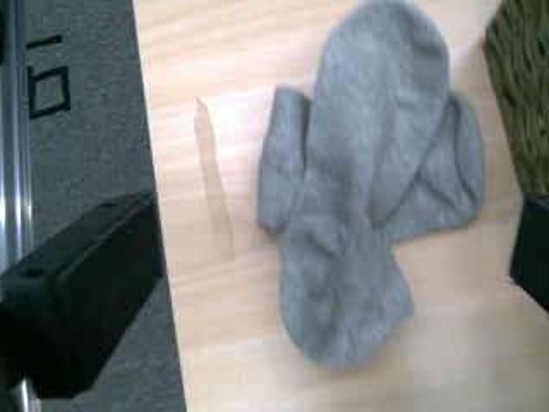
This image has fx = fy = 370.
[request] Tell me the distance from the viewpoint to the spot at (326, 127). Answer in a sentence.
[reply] The spot at (326, 127) is at a depth of 18.4 cm.
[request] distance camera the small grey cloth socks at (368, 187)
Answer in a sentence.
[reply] The picture puts the small grey cloth socks at (368, 187) at a depth of 17.9 cm.
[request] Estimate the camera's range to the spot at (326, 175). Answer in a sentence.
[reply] In this image, the depth of the spot at (326, 175) is roughly 18.3 cm.
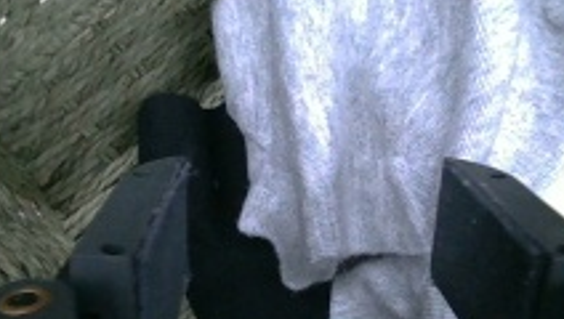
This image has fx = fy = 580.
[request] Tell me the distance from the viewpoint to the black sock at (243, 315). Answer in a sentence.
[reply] The black sock at (243, 315) is at a depth of 15.4 cm.
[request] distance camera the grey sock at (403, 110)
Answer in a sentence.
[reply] The picture puts the grey sock at (403, 110) at a depth of 13.8 cm.
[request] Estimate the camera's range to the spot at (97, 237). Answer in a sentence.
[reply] In this image, the depth of the spot at (97, 237) is roughly 7.9 cm.
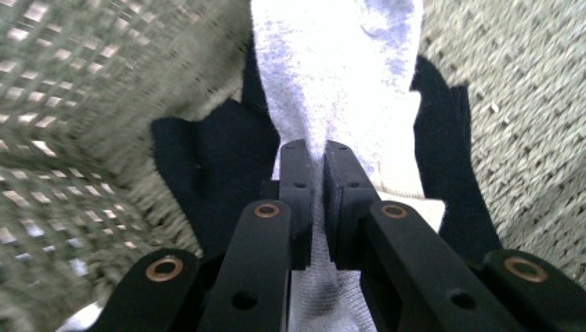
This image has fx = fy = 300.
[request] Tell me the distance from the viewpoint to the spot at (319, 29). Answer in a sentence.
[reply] The spot at (319, 29) is at a depth of 10.9 cm.
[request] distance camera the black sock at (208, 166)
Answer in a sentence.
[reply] The picture puts the black sock at (208, 166) at a depth of 14.3 cm.
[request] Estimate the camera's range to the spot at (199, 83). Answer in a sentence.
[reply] In this image, the depth of the spot at (199, 83) is roughly 17.0 cm.
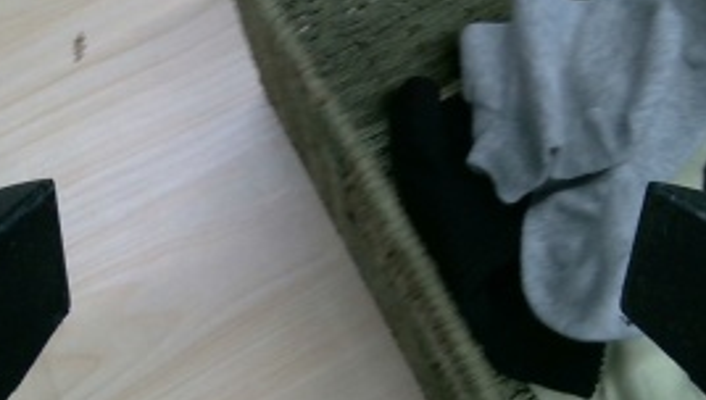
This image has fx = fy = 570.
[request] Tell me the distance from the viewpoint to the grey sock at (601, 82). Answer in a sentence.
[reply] The grey sock at (601, 82) is at a depth of 22.2 cm.
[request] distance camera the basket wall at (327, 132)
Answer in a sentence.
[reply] The picture puts the basket wall at (327, 132) at a depth of 15.6 cm.
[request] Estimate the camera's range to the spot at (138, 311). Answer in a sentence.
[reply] In this image, the depth of the spot at (138, 311) is roughly 25.3 cm.
